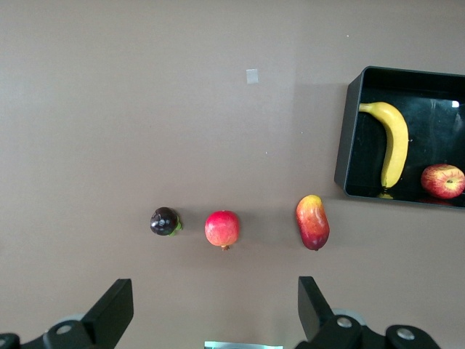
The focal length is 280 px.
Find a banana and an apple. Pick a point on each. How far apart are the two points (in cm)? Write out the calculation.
Banana: pixel (383, 112), depth ≈ 56.9 cm
Apple: pixel (443, 179), depth ≈ 55.1 cm
Gap across the image ≈ 17.6 cm
Depth gap = 56.9 − 55.1 = 1.8 cm
Straight-line distance = √(gap across the image² + depth gap²) = √(17.6² + 1.8²) = 17.7 cm
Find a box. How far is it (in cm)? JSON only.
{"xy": [429, 98], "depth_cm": 59.7}
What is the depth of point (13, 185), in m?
0.669
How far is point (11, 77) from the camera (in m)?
0.634
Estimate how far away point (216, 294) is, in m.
0.682
